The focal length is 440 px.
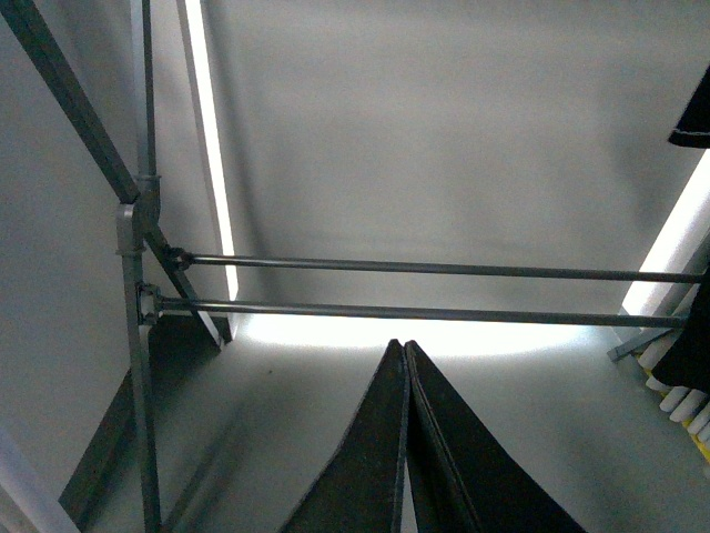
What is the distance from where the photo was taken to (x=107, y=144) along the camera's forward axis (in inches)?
27.64

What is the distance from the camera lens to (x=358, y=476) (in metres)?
0.06

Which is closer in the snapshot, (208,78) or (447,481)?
(447,481)

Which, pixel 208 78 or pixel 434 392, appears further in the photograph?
pixel 208 78

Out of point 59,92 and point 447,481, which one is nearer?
point 447,481

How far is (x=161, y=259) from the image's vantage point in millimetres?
983

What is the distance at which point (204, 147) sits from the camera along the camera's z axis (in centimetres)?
109.7

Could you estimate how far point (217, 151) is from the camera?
44.62 inches

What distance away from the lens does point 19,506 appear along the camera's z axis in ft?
2.17

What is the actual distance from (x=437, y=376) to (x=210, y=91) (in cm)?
111.8

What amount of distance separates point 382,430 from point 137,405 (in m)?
1.05

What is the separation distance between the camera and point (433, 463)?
0.07 meters

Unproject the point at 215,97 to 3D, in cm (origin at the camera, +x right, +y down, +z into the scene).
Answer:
(-33.2, -41.9, 105.3)

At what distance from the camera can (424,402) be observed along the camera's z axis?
0.255ft

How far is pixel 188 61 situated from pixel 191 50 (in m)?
0.03

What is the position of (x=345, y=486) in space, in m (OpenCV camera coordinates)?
(-0.001, 0.029, 0.061)

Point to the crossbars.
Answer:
[444,314]

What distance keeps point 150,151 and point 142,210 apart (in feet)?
0.37
